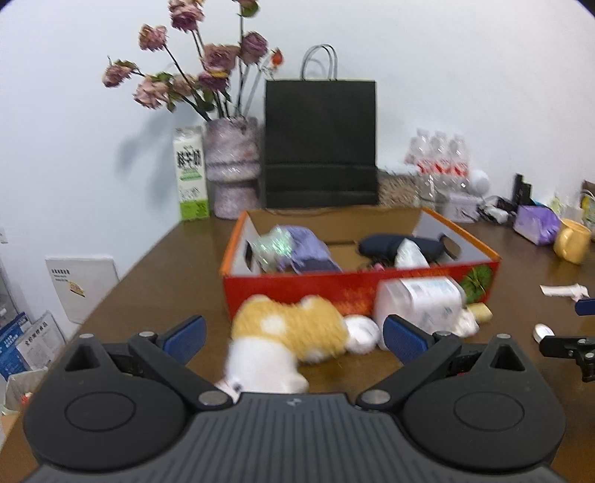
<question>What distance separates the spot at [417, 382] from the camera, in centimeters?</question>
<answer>6.4 centimeters</answer>
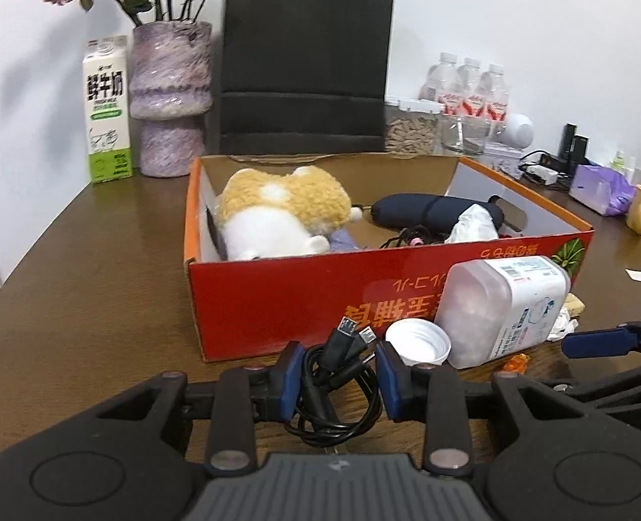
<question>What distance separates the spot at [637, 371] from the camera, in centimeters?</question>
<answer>11.5 centimeters</answer>
